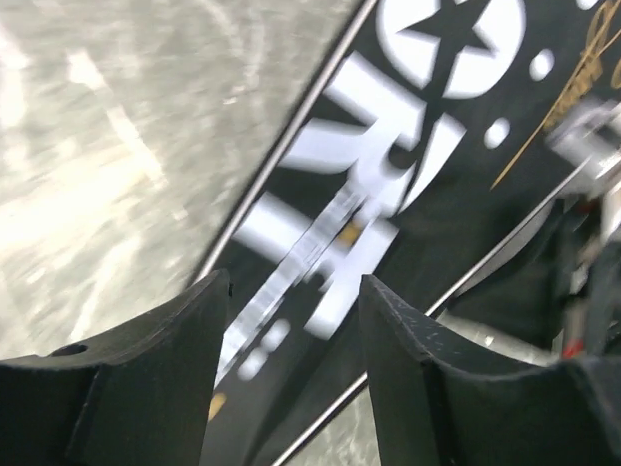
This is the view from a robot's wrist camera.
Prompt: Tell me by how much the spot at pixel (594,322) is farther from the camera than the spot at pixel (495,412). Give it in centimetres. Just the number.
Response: 17.3

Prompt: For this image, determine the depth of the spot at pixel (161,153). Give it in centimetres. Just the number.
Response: 26.1

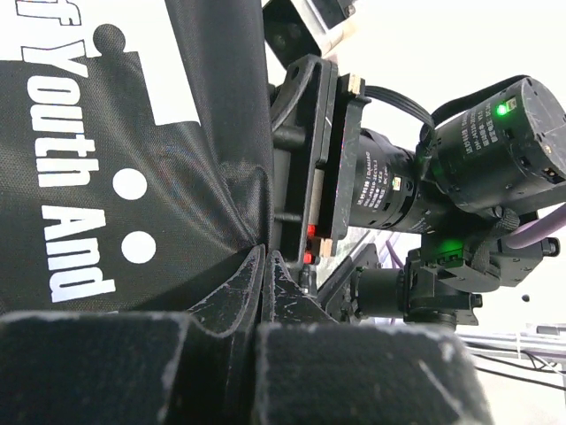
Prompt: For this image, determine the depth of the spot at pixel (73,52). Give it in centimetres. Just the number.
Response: 13.4

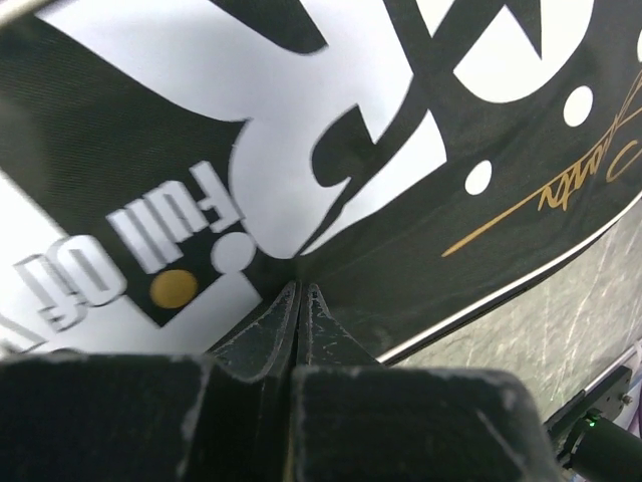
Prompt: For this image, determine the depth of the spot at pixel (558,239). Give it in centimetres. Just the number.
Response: 25.9

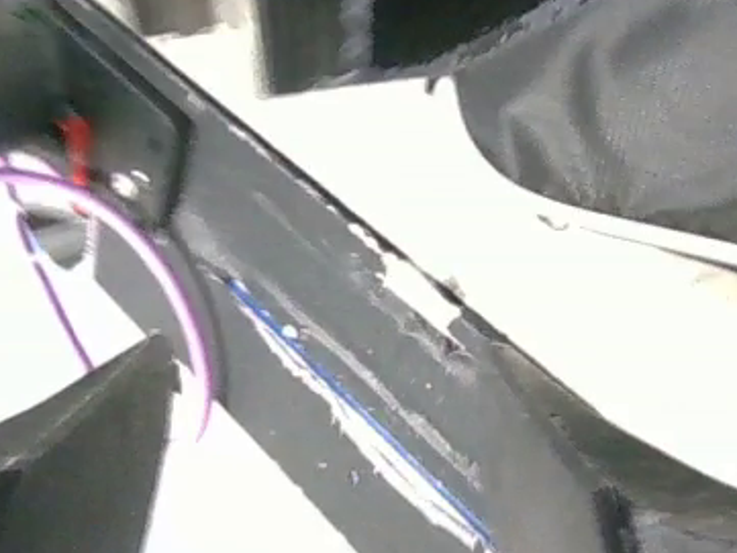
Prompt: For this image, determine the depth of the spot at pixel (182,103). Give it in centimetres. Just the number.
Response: 30.9

